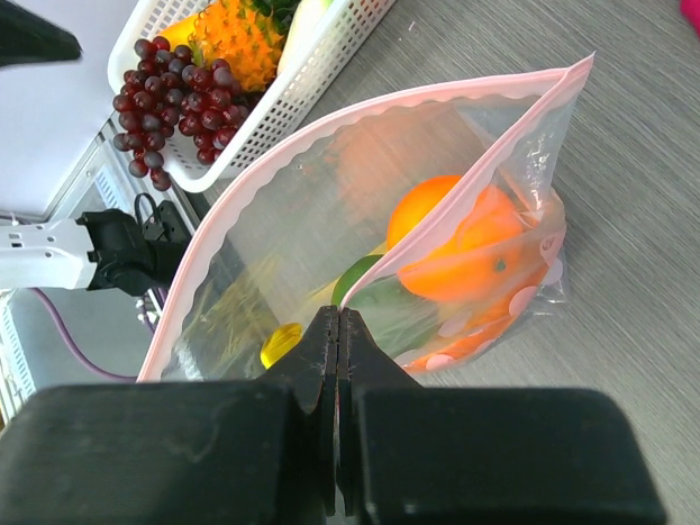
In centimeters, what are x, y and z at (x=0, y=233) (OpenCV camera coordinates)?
(-33.9, -2.8, 42.2)

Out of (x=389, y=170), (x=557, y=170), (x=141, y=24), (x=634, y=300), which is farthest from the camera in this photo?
(x=141, y=24)

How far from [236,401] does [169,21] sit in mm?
649

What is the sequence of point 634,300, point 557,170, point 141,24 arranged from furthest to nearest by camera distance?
point 141,24 > point 557,170 > point 634,300

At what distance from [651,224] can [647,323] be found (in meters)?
0.080

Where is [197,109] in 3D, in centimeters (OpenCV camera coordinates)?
(-15.9, -15.9, 45.6)

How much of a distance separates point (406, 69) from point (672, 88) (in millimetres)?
241

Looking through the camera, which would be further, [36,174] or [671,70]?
[36,174]

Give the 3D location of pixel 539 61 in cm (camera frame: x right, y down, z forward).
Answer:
(17.6, -18.7, 40.6)

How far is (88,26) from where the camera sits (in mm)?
588

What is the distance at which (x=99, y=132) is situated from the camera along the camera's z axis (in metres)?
0.726

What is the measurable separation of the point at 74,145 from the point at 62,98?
0.091 metres

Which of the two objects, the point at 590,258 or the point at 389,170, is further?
the point at 590,258

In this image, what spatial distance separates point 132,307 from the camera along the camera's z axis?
0.657 metres

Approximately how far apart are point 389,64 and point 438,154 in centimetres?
21.3

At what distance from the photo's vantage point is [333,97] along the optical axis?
0.512m

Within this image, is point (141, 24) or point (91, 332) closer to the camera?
point (141, 24)

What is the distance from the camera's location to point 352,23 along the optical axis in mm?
444

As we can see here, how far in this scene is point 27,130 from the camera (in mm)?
654

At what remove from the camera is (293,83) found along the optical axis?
0.443 metres

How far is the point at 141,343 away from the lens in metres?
0.642

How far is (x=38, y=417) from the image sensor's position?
3.3 centimetres

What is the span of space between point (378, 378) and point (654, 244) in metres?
0.362
